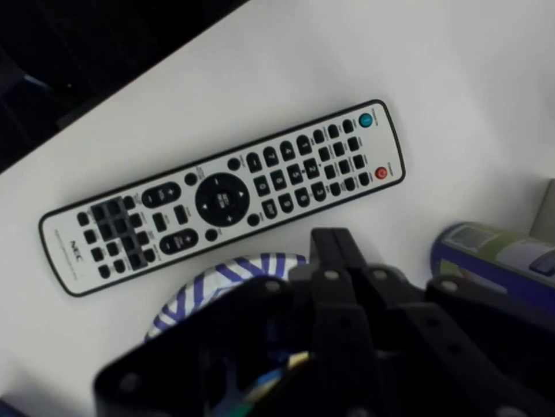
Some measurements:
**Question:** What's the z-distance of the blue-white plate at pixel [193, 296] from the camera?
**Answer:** 22.3cm, roughly.

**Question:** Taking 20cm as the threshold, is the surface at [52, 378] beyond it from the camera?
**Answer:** yep

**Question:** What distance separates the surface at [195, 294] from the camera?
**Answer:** Around 22.3cm.

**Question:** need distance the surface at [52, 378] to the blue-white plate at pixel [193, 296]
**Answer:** Looks like 11.3cm.

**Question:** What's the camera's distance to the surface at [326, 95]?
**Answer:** The surface at [326, 95] sits about 25.2cm away.

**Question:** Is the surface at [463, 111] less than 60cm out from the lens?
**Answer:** yep

